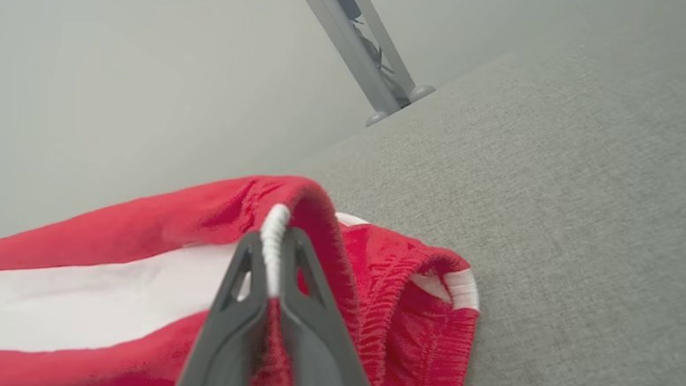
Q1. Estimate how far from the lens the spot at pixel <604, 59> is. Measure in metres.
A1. 0.289m

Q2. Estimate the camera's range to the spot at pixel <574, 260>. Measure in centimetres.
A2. 19.6cm

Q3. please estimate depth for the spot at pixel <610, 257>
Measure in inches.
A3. 7.5in

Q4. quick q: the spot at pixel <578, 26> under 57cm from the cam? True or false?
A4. true

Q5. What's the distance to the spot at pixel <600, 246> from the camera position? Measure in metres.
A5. 0.196m

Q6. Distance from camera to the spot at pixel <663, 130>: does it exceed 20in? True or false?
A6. false

